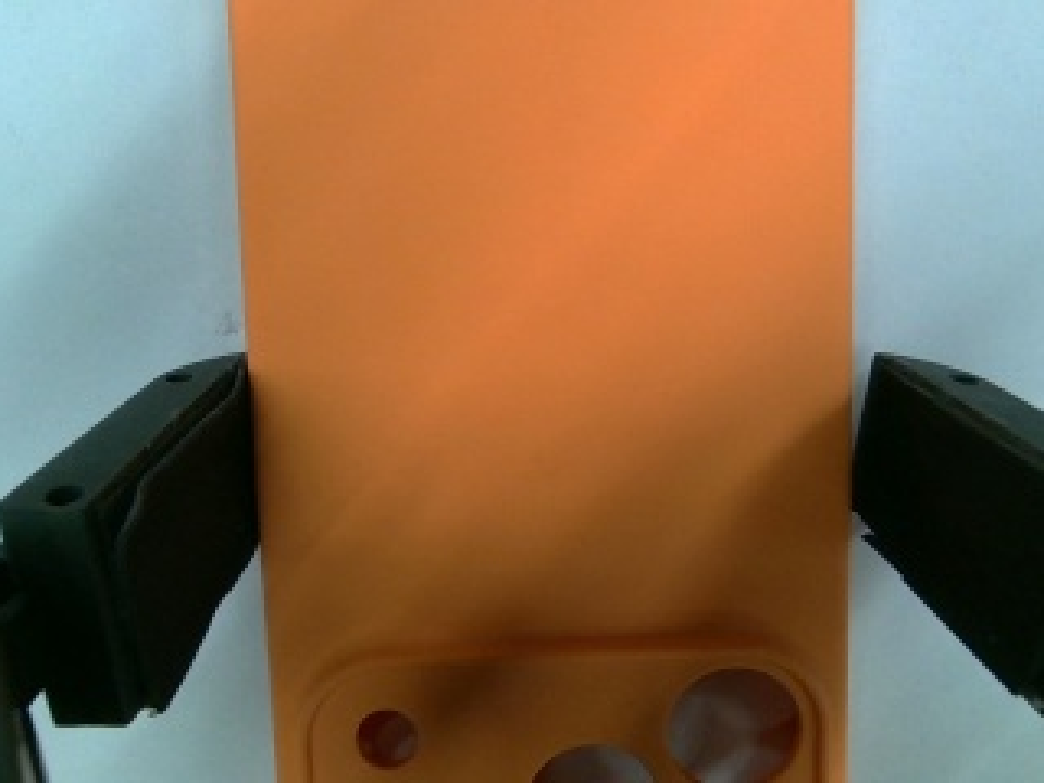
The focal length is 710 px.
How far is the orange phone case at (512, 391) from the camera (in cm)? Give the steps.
Actual size ≈ 6.9 cm
Opposite edges: (256, 391), (849, 391)
Size in pixels = 849 - 256 = 593 px
Depth = focal length · actual size / size in pixels = 710 · 6.9 / 593 = 8.3 cm
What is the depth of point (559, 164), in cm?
7.9
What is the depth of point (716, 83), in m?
0.08
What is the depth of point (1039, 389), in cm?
10.0
